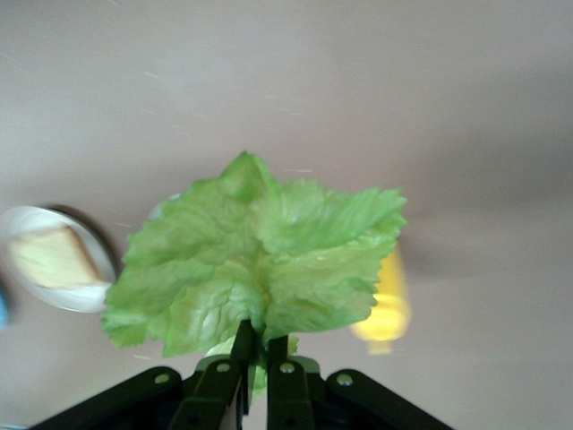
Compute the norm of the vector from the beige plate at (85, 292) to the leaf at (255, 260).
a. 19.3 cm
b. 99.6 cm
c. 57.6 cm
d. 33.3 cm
c. 57.6 cm
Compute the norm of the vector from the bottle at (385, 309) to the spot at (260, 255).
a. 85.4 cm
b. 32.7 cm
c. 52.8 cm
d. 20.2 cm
d. 20.2 cm
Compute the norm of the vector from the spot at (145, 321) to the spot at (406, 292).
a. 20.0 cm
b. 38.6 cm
b. 38.6 cm
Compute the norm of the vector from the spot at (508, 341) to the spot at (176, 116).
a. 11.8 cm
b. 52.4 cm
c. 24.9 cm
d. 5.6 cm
b. 52.4 cm
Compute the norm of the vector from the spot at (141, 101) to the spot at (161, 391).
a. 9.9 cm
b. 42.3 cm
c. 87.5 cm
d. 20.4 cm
b. 42.3 cm
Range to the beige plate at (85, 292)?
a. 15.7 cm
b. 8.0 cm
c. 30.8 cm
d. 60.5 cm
d. 60.5 cm
